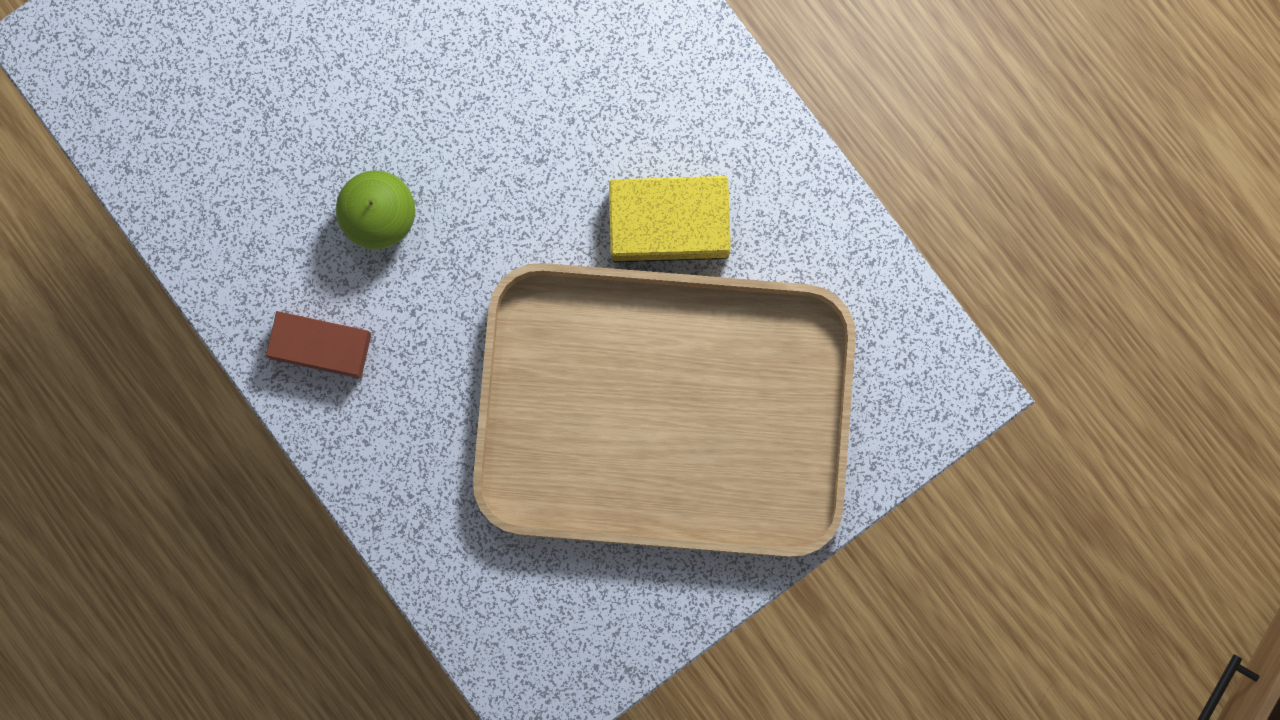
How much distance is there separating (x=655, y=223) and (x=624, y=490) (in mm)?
222

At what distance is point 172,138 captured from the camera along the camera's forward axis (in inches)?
79.45

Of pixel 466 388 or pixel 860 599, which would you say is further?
pixel 860 599

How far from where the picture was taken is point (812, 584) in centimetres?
270.2

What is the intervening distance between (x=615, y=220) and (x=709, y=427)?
18.8 centimetres

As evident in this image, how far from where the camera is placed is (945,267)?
2.744 meters

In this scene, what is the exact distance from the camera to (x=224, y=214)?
6.595ft

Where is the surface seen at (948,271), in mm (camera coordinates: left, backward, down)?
(-353, -2743, -101)

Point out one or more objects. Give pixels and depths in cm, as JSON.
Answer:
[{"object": "block", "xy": [318, 344], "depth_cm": 197.1}, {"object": "sponge", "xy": [669, 219], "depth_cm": 197.2}]

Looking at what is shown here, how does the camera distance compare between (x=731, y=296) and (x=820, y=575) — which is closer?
(x=731, y=296)

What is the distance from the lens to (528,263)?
2005mm

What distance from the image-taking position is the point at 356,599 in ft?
8.862

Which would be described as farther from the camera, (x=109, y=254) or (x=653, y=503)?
(x=109, y=254)

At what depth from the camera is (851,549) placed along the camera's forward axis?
2.707m

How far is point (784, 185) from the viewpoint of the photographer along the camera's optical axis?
79.22 inches

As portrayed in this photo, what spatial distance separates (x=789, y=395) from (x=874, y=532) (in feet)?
2.469

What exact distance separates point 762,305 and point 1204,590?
935 mm

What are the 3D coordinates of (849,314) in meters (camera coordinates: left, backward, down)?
(-0.173, -1.972, -0.037)
